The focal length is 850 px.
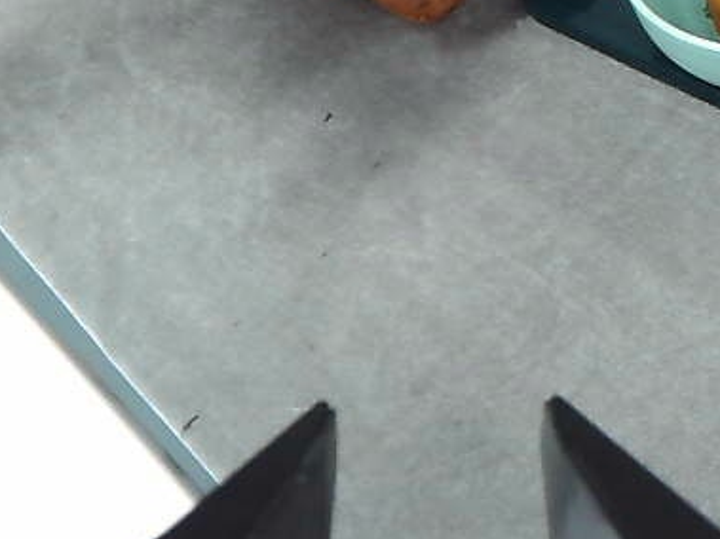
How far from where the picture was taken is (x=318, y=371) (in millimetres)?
364

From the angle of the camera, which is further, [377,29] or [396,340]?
[377,29]

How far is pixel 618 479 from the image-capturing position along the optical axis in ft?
0.311

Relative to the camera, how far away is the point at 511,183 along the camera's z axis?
1.201ft

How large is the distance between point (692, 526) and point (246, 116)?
15.21 inches

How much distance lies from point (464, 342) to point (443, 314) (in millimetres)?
16

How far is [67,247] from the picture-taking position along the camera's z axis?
451mm

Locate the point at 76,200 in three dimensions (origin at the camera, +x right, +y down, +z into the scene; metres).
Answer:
(-0.147, -0.037, 0.463)

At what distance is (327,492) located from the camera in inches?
4.54

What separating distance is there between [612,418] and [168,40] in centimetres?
33.0

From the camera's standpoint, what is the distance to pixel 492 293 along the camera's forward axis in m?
0.347

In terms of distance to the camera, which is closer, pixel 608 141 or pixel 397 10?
pixel 608 141

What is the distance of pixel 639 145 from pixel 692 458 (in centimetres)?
13.2

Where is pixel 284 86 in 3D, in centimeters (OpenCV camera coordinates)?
(-3.9, -9.5, 44.4)

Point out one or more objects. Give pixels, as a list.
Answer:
- bowl [705,38]

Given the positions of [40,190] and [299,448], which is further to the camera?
[40,190]

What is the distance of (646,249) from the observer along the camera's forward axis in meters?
0.330

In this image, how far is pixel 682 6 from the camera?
350 mm
